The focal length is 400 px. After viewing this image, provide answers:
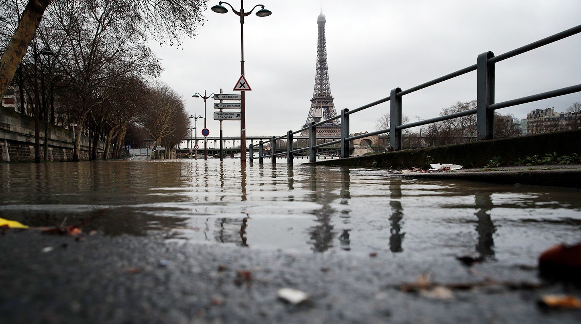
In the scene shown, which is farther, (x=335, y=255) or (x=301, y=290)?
(x=335, y=255)

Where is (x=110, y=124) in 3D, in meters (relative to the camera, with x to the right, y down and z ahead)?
(-16.89, -3.52, 37.37)

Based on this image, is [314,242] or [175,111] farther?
[175,111]

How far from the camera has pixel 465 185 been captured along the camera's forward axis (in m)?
3.42

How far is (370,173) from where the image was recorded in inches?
227

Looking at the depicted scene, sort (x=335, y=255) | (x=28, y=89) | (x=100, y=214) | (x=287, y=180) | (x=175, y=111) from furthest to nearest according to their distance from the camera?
(x=175, y=111), (x=28, y=89), (x=287, y=180), (x=100, y=214), (x=335, y=255)

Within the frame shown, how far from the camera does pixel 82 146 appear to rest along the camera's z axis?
38.5 m

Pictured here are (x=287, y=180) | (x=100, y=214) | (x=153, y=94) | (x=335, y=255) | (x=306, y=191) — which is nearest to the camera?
(x=335, y=255)

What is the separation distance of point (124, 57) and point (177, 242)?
28909mm

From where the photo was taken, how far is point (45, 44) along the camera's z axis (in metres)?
24.0

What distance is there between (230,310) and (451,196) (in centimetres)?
214

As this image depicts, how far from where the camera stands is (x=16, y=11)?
18919mm

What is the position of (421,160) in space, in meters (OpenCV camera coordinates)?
(1.88, -0.02, 5.69)

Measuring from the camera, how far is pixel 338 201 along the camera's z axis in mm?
2418

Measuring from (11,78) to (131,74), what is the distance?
1896 cm

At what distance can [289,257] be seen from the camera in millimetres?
1079

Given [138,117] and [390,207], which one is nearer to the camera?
[390,207]

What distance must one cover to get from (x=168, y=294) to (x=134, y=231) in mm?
730

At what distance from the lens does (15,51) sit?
31.2ft

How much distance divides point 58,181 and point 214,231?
3675 mm

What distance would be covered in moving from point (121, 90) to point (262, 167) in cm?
2125

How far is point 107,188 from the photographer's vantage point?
134 inches

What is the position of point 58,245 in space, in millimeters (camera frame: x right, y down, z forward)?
(-692, 248, 1188)
